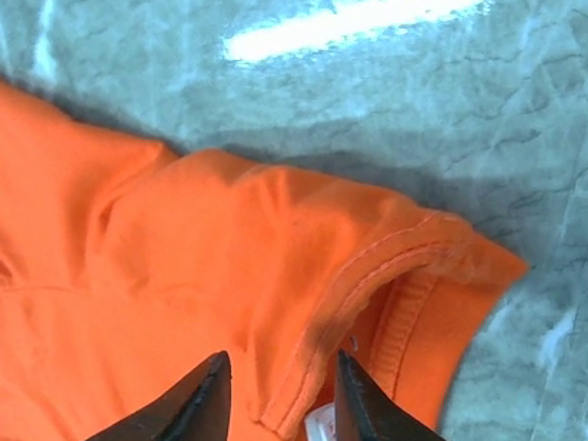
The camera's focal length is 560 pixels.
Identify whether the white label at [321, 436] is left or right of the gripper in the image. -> right
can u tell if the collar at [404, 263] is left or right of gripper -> right
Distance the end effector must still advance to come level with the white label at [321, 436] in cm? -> 0.8 centimetres
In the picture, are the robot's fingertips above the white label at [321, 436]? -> yes
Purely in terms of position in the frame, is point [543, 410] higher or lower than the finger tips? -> lower
